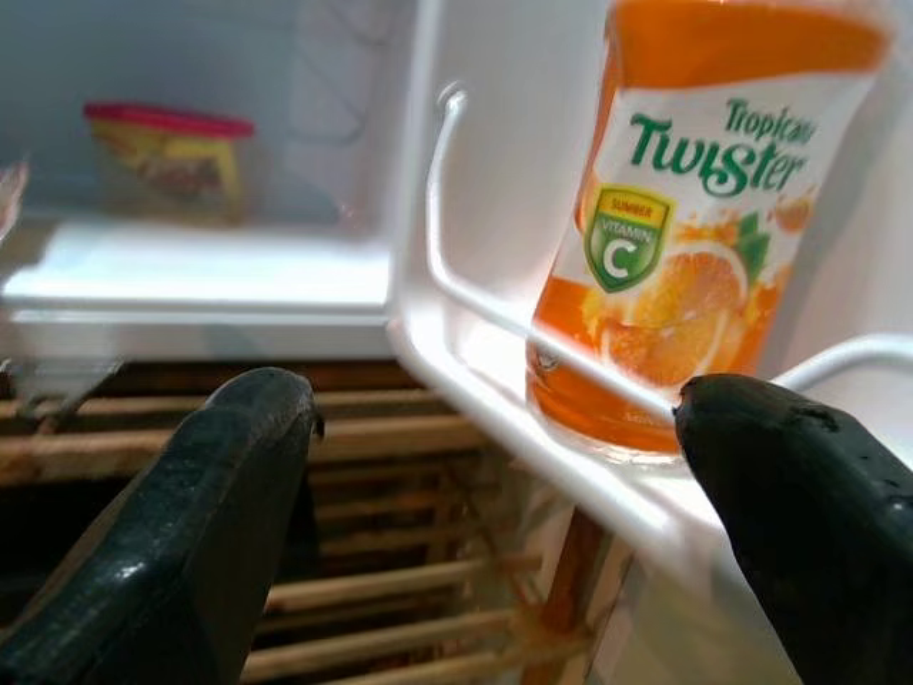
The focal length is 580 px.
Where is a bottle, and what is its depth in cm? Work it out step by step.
Position in the image: (698, 257)
Edges: (594, 132), (808, 221)
Apparent size = sqrt((808 - 594)**2 + (221 - 132)**2) = 232 px
Actual size ~ 5.5 cm
Depth = focal length * actual size / apparent size = 580 * 5.5 / 232 = 13.8 cm
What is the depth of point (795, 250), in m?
0.135
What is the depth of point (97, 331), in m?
0.275
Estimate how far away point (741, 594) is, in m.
0.098
